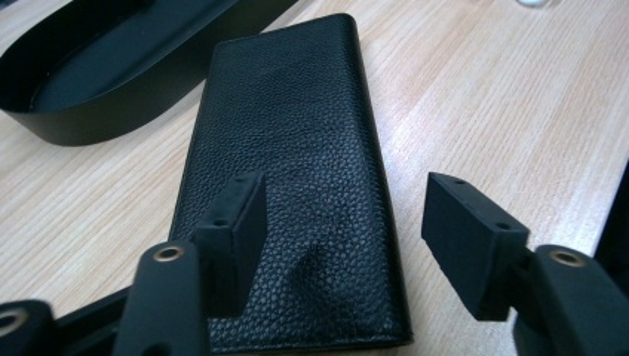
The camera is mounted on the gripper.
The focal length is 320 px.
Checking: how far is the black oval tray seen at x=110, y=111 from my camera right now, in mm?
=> Somewhere near 196 millimeters.
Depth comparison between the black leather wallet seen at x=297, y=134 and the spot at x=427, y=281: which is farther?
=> The black leather wallet seen at x=297, y=134 is farther.
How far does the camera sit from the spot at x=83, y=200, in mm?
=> That's 185 millimeters.
